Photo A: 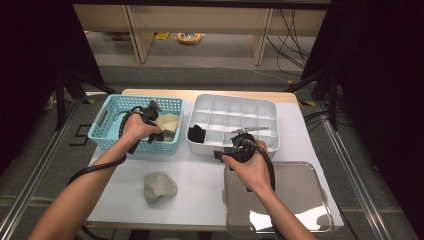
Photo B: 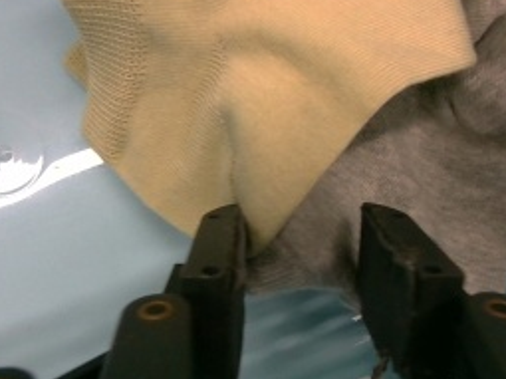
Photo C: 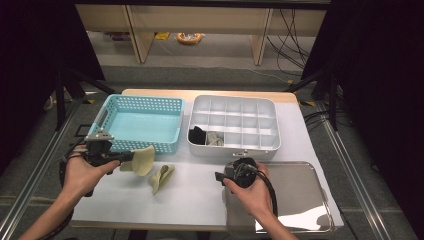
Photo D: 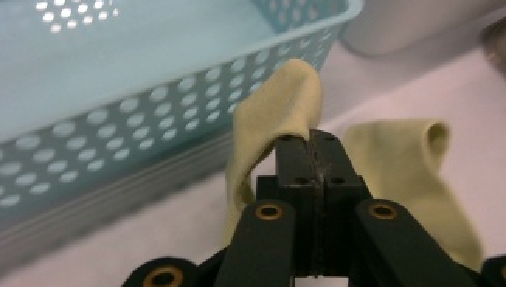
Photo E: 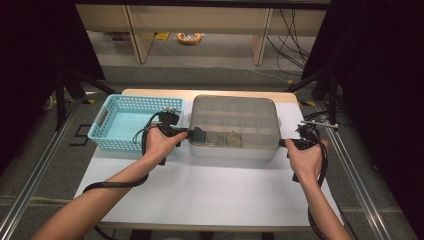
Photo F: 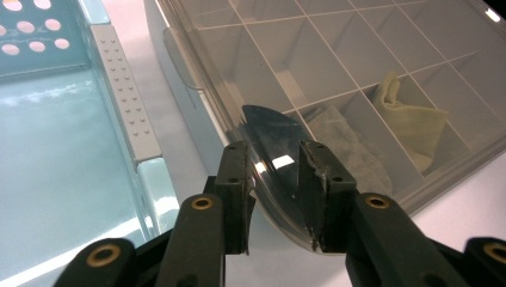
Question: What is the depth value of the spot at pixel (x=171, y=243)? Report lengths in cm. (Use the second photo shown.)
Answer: 13.1 centimeters

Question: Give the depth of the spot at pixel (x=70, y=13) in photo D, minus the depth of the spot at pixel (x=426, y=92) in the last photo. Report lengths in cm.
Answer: 4.8 centimeters

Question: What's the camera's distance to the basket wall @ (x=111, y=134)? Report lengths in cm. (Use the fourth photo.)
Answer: 18.0 centimeters

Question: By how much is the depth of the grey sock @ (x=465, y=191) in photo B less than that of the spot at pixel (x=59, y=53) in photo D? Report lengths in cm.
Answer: 16.5 centimeters

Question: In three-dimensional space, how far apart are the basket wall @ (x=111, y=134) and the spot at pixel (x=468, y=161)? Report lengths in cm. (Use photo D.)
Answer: 25.2 centimeters

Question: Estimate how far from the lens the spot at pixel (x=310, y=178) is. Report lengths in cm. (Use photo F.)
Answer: 8.5 centimeters

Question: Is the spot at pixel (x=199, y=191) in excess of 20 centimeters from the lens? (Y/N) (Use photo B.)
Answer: N

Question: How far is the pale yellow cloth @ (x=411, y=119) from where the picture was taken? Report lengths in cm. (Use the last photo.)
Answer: 19.2 centimeters

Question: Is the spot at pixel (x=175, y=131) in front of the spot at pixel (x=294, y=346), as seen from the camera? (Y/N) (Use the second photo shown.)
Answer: Y

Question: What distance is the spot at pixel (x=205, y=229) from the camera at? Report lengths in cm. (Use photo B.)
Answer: 8.4 centimeters

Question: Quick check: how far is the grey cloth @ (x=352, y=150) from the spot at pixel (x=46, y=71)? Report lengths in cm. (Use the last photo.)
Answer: 23.2 centimeters

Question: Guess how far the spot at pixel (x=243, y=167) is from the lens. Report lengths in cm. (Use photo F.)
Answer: 8.3 centimeters

